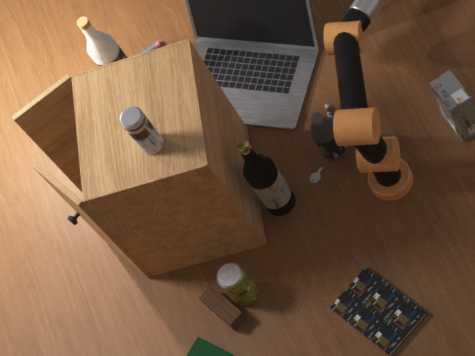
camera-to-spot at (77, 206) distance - 10 feet.
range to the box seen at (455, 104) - 11 feet.
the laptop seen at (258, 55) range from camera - 12 feet.
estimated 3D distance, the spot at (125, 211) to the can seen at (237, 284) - 1 foot.
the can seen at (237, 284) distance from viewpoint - 11 feet.
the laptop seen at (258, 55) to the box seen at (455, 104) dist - 2 feet.
